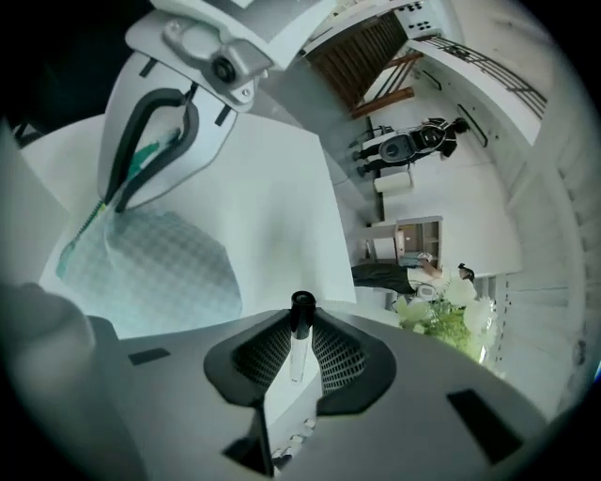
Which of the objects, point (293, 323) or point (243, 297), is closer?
point (293, 323)

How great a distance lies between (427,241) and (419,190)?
1.29 metres

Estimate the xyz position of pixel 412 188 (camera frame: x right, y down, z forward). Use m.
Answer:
(2.170, -1.013, 2.266)

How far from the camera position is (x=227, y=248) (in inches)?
7.15

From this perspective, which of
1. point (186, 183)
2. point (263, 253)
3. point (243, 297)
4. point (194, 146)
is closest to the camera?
point (194, 146)

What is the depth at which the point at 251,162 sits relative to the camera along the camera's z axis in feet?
0.73

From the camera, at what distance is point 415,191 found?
7.365ft

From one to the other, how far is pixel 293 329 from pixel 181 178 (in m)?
0.14

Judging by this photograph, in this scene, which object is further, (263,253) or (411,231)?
(411,231)

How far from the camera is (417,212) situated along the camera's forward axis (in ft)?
7.10

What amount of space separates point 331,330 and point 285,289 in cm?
17.7

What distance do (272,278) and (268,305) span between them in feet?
0.15

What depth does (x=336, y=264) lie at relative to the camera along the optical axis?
0.39 m

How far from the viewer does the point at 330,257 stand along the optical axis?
0.37 meters

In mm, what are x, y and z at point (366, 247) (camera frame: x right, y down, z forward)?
(984, 110, 2029)

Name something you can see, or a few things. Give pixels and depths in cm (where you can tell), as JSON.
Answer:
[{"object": "pouch", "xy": [154, 269]}, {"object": "black cap", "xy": [300, 331], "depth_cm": 10.2}]

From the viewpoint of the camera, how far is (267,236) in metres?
0.23

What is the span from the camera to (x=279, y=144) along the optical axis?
27.9 centimetres
